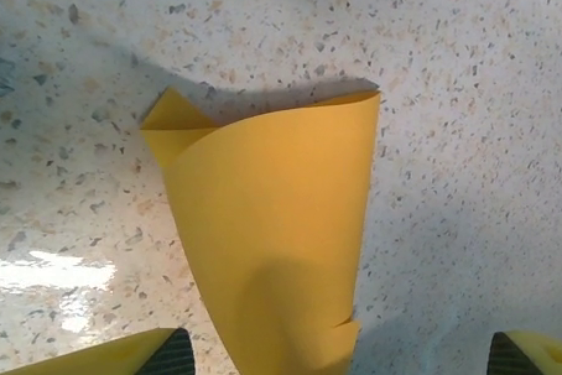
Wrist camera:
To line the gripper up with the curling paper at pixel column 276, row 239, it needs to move 2 cm to the left.
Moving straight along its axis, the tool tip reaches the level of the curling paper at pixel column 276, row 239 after 7 cm.
